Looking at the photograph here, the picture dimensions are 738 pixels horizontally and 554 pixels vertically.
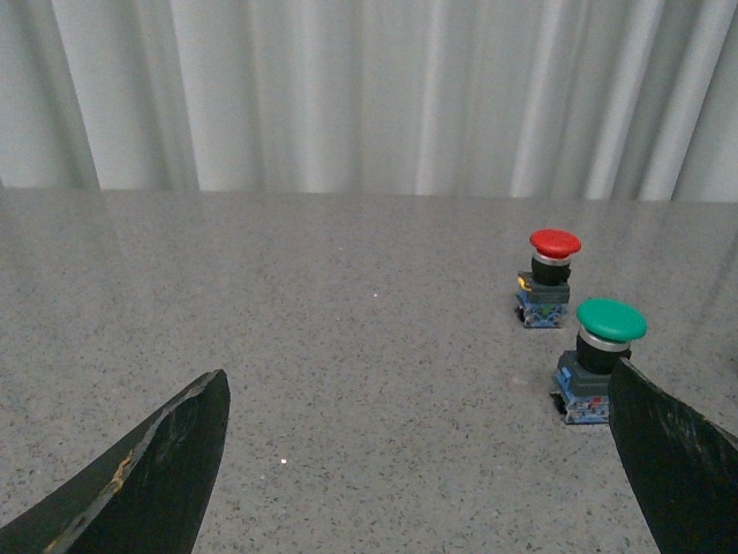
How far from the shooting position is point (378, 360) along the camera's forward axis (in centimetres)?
34.7

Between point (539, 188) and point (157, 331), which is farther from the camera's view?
point (539, 188)

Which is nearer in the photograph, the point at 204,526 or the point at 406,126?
the point at 204,526

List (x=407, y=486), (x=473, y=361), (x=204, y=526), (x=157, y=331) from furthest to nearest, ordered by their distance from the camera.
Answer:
(x=157, y=331)
(x=473, y=361)
(x=407, y=486)
(x=204, y=526)

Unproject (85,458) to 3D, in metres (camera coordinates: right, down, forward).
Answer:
(-0.164, 0.102, 0.265)

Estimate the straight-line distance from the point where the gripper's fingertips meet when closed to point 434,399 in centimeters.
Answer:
21.9

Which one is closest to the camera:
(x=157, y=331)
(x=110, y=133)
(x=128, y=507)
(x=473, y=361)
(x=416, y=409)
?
(x=128, y=507)

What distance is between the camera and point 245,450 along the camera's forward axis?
0.891 feet

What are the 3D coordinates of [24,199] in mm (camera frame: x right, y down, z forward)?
(-499, -123, 661)

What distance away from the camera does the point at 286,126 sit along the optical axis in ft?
2.142

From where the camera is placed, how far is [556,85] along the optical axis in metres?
0.606

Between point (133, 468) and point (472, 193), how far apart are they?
2.206ft

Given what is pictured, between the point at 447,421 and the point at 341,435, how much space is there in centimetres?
6.8

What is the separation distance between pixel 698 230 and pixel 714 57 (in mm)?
222

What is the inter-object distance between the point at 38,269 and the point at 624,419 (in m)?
0.546

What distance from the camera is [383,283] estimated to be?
45.2 centimetres

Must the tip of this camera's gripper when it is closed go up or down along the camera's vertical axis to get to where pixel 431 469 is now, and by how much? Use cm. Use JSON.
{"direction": "down", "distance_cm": 8.4}

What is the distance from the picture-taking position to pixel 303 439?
28.0 cm

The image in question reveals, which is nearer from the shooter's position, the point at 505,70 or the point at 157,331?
the point at 157,331

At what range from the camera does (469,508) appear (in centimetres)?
24.0

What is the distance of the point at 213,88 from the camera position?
61.9cm

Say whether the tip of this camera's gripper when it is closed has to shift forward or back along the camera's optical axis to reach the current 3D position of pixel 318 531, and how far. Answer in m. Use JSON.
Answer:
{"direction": "forward", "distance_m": 0.126}

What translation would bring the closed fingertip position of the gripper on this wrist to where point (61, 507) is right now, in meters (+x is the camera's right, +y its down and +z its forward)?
(-0.050, 0.009, -0.040)

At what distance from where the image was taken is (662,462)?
82 millimetres

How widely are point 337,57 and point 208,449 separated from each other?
23.99 inches

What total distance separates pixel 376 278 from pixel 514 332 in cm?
14.5

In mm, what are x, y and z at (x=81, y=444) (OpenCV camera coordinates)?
(-172, 96, 273)
